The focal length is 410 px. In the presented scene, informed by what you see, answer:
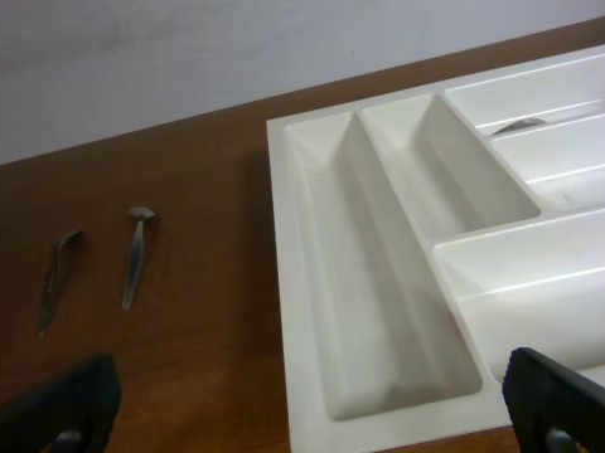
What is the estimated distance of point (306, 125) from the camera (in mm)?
424

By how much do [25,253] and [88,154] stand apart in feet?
0.669

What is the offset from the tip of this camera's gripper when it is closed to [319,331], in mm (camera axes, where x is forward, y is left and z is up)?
(162, -9, -32)

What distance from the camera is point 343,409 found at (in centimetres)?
24.3

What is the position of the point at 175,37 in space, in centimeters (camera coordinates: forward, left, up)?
(55.8, 17.1, 25.7)

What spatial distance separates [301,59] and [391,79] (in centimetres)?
13.2

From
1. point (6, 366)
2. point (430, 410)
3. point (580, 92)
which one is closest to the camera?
point (430, 410)

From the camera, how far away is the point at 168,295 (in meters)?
0.336

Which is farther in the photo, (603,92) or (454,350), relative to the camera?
(603,92)

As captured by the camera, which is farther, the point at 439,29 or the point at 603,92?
the point at 439,29

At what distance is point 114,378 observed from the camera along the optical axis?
0.315 ft

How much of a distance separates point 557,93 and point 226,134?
387mm

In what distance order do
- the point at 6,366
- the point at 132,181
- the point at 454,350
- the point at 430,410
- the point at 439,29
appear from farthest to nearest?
the point at 439,29, the point at 132,181, the point at 6,366, the point at 454,350, the point at 430,410

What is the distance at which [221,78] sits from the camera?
0.595 m

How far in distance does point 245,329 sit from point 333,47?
0.450m

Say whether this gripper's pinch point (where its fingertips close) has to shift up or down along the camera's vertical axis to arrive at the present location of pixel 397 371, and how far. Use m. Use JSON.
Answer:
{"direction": "down", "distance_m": 0.057}

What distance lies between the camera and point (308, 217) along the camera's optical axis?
0.366 meters

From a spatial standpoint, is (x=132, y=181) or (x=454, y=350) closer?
(x=454, y=350)

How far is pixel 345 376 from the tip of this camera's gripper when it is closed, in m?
0.177

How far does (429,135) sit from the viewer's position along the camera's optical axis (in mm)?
419

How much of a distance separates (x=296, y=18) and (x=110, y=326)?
0.457 m

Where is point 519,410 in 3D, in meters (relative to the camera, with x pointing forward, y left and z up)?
(0.088, -0.048, -0.041)

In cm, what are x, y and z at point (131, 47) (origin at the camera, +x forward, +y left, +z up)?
(55.9, 23.1, 24.4)

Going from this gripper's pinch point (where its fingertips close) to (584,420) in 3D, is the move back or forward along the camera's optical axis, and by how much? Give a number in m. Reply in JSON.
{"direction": "back", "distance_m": 0.028}

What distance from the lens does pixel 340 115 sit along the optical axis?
41.8 centimetres

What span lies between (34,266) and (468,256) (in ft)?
1.302

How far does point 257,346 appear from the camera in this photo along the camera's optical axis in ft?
0.918
